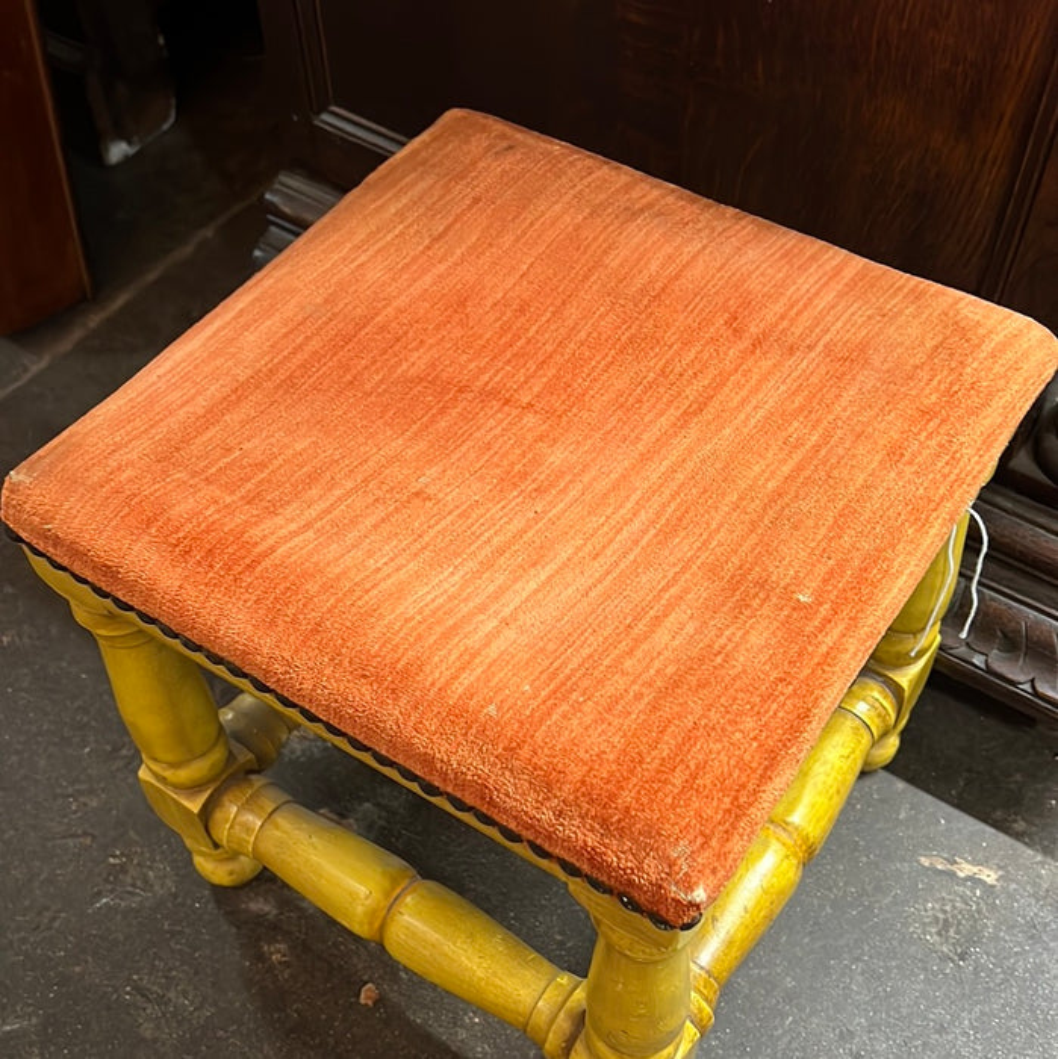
Tell me: the spot at (x=67, y=677) or the spot at (x=916, y=94), which is nearer the camera? The spot at (x=916, y=94).
What's the z-distance of the spot at (x=374, y=312) from the camera, in centimetres? No need to be exact. About 130 cm.
Does the stool leg seen at (x=165, y=723) sit beyond the 230 cm mark from the camera? No.
How far is the tag string seen at (x=975, y=575) from me, looking through this camera, in centimetres? No need to be exact. About 153 cm.
Could you check if the spot at (x=330, y=263) is closer to the camera than 260 cm? Yes.
